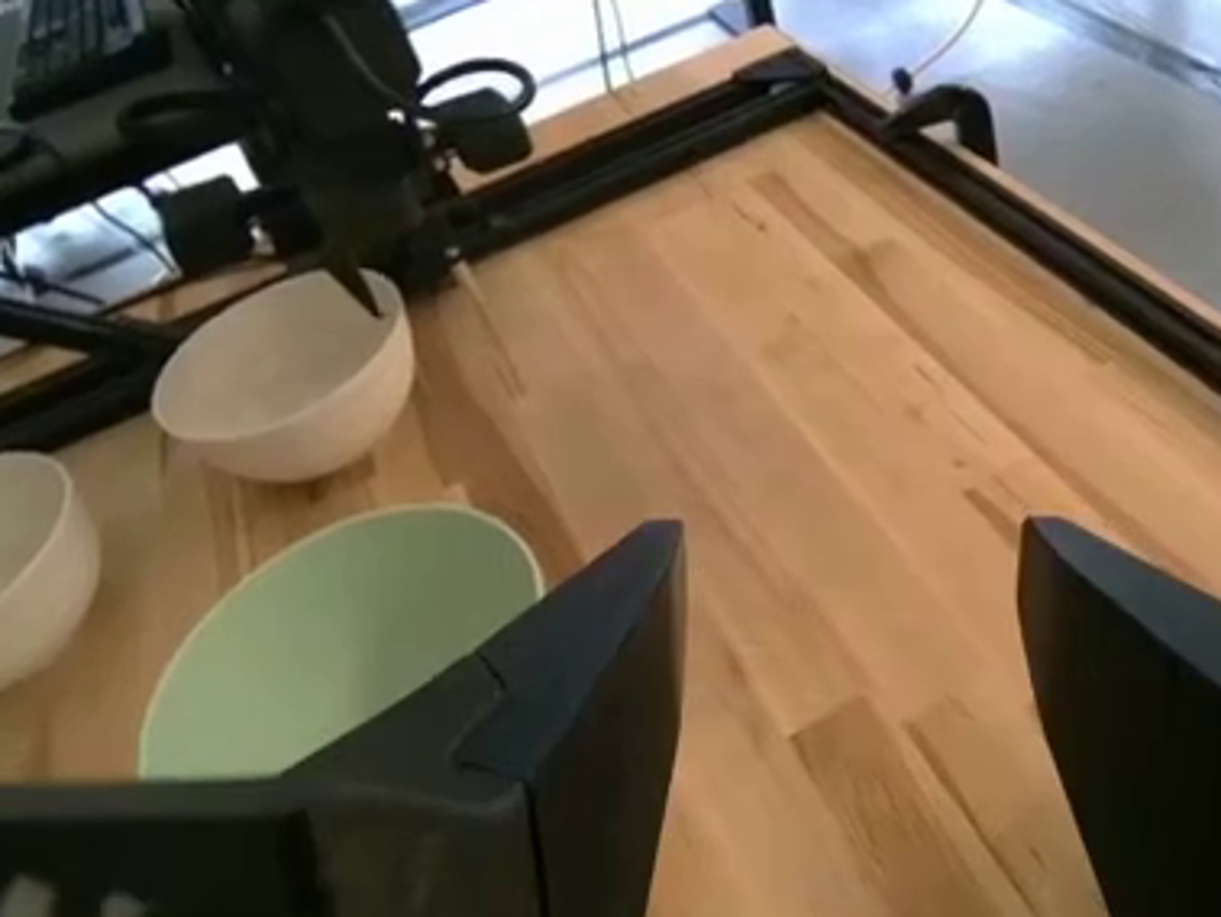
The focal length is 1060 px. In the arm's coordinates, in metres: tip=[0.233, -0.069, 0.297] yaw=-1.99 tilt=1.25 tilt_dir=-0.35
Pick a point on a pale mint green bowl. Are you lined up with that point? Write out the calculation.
Pale mint green bowl: at (382, 595)
Spot straight below the gripper: below the image
Error right in the image ≈ -0.241 m
Error up in the image ≈ 0.231 m
Image right, in the arm's axes = (cos(yaw), sin(yaw)) = (cos(-1.99), sin(-1.99)) = (-0.407, -0.913)
Image up, in the arm's axes = (-sin(yaw), cos(yaw)) = (0.913, -0.407)
Move = error right × image right + error up × image up = -0.241 × (-0.407, -0.913) + 0.231 × (0.913, -0.407) = (0.309, 0.126) m
New position = tip + move = (0.233, -0.069) + (0.309, 0.126) = (0.542, 0.057) m
Length of the move = √(0.309² + 0.126²) = 0.334 m
Lined up (within 0.02 m)? 0.334 ≥ 0.02, so no
